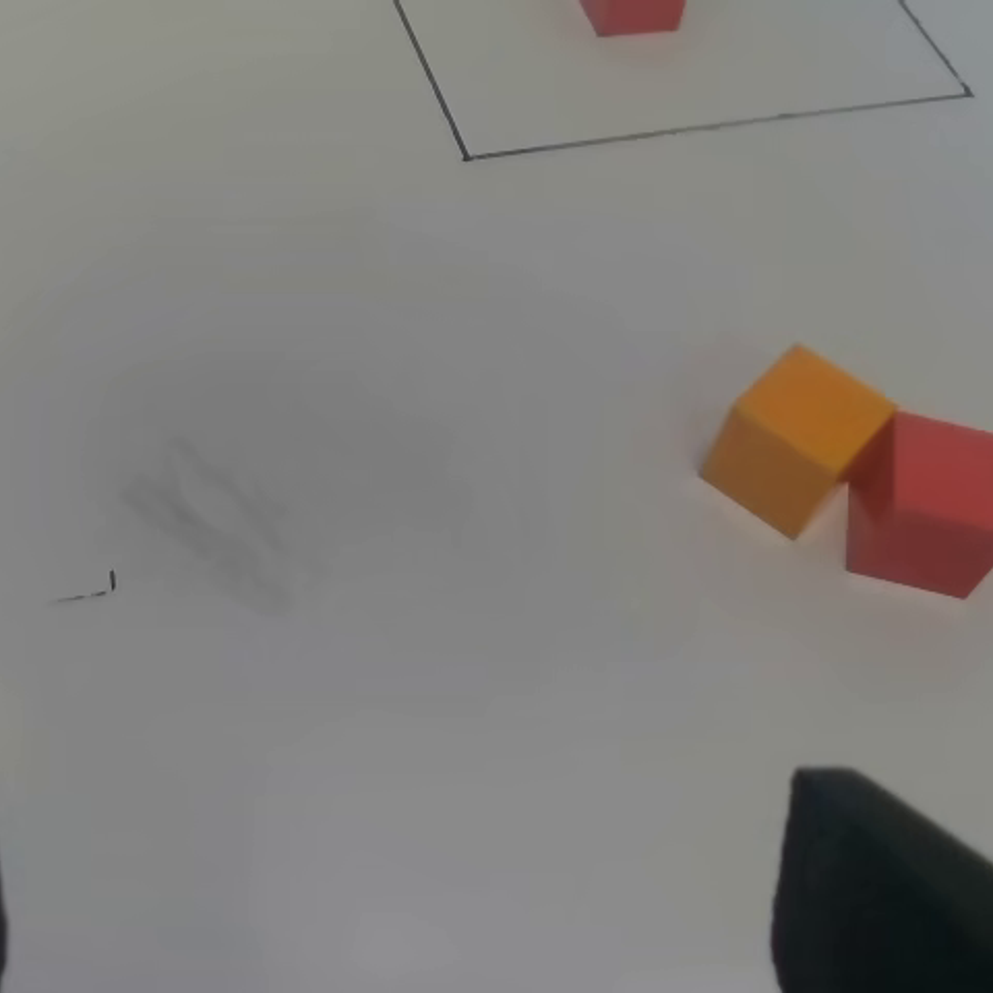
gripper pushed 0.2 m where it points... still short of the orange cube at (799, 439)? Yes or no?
yes

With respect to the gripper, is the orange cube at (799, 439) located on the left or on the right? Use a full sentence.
The orange cube at (799, 439) lies to the gripper's right.

